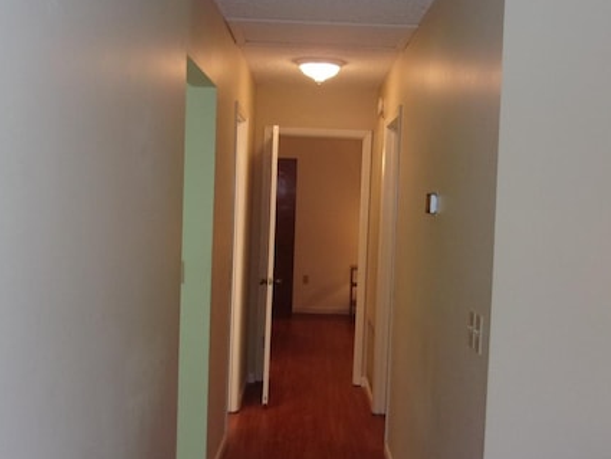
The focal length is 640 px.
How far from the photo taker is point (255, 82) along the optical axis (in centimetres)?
462

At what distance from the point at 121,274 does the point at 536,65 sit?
1.20 meters

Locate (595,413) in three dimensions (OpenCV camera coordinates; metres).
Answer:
(0.80, 0.50, 1.72)

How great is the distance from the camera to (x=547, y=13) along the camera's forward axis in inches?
64.7

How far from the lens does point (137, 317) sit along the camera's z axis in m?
1.78

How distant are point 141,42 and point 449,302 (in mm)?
1293

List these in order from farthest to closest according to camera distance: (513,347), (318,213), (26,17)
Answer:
(318,213) > (513,347) > (26,17)

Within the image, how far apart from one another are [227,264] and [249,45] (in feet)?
4.02

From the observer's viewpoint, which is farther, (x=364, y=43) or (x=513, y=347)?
(x=364, y=43)

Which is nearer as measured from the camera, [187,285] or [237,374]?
[187,285]

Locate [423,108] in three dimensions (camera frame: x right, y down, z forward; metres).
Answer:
(0.52, -0.53, 2.79)

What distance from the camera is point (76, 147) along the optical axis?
1285 mm

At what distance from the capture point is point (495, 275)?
5.53 feet

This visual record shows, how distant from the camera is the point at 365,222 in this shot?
482cm

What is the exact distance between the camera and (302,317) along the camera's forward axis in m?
7.70

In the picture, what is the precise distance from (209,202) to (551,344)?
171cm

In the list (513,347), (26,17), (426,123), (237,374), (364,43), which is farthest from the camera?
(237,374)

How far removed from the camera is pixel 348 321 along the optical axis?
751 cm

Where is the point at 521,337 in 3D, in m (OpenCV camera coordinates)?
(0.58, 0.29, 1.70)

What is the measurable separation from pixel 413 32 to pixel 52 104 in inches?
91.7

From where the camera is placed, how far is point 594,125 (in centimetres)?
167

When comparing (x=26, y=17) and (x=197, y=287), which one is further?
(x=197, y=287)

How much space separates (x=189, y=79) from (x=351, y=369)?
3.36m
